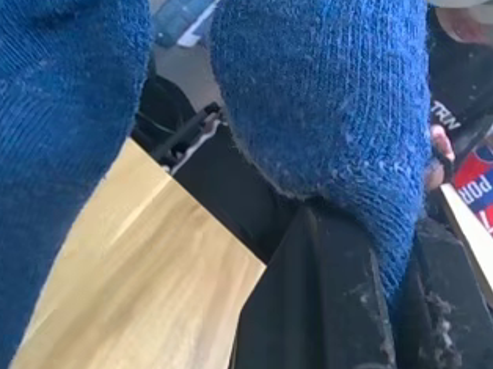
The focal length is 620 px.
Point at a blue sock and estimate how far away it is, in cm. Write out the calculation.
Pixel: (321, 27)
Edges: (226, 106), (429, 106)
Span in pixels = 429 - 226 = 203 px
Physical span ≈ 3.0 cm
Depth = focal length * physical span / span in pixels = 620 * 3.0 / 203 = 9.2 cm
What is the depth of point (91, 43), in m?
0.124
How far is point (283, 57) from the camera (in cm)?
9.0
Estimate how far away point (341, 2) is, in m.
0.091
